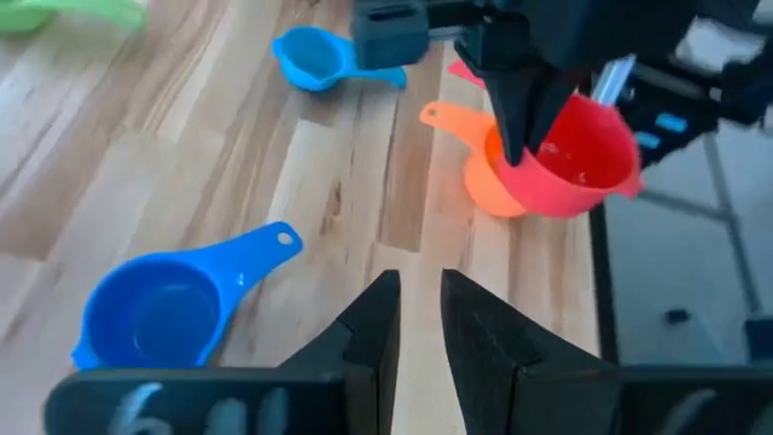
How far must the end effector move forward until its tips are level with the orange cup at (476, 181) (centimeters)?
26.2

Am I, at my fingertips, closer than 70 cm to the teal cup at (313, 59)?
yes

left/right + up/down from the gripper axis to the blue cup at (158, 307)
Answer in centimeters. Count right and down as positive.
[-17.1, 9.4]

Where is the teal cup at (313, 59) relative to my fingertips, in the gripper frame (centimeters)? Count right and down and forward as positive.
[-8.3, -7.3, 30.1]

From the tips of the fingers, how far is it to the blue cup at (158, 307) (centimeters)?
23.9

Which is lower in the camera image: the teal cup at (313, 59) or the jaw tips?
the jaw tips

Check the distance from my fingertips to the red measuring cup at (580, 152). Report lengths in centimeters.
21.5

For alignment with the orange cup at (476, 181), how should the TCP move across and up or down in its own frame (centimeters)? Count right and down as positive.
[7.1, 3.6]

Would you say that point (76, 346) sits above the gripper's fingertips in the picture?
no

